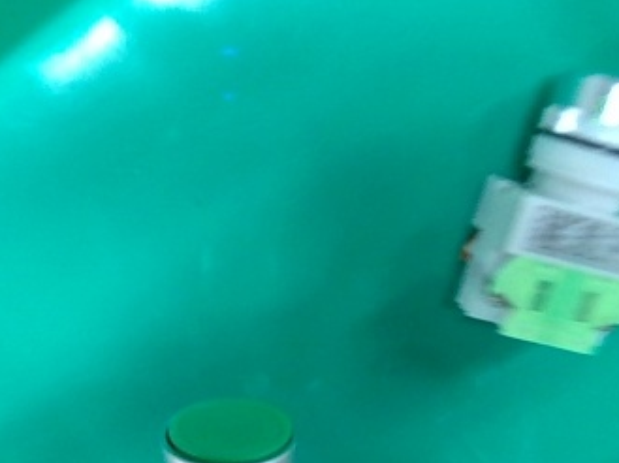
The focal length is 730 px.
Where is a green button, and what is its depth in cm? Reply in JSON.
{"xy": [221, 431], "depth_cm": 14.2}
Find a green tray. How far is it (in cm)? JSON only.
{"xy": [142, 143], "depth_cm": 18.5}
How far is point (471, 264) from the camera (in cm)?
18.7
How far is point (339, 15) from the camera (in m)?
0.176
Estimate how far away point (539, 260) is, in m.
0.169
